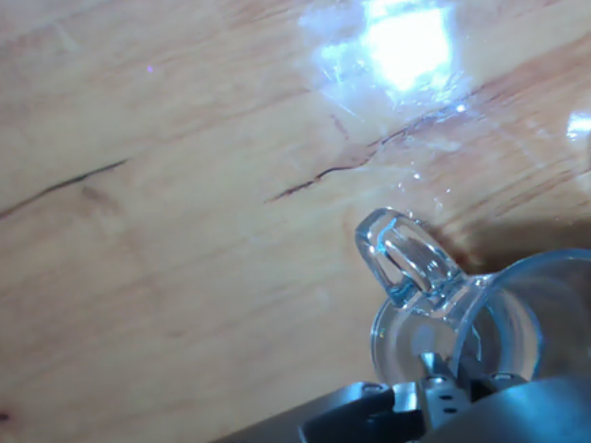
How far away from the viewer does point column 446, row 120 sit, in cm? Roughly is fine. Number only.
39
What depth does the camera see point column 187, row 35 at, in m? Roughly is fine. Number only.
0.42
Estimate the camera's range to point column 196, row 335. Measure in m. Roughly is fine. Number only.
0.45
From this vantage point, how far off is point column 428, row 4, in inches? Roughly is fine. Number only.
15
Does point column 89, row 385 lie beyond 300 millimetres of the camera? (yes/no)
Yes.
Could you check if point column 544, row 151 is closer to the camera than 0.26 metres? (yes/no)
No.
